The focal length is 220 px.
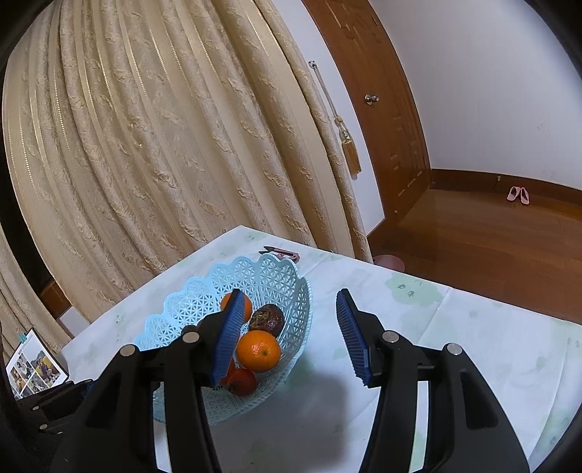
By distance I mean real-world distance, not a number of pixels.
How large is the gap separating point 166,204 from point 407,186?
1.705 m

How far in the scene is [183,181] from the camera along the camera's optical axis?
26.93 inches

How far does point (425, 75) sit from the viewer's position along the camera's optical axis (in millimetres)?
1333

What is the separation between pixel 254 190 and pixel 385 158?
107.4cm

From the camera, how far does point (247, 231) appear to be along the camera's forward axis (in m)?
0.510

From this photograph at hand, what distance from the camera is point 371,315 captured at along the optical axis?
91 mm

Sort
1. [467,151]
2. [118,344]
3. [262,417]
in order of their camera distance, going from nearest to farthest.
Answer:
[262,417] → [118,344] → [467,151]

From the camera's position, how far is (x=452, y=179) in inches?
67.86

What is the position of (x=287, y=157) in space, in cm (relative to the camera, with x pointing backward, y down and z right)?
(-82.8, -31.3, -0.5)

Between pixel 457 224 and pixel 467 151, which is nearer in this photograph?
pixel 457 224

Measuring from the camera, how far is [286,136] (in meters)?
0.782

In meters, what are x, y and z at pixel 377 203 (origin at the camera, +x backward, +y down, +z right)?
(-1.384, -0.228, 0.583)

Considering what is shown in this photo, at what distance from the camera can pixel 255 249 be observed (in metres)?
0.417

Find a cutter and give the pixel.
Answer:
(280, 250)

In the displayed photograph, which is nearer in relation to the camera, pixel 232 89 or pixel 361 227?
pixel 232 89

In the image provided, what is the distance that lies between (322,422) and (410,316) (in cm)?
11.8

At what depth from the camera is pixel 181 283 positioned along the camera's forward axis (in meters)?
0.407

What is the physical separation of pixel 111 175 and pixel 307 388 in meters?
0.665
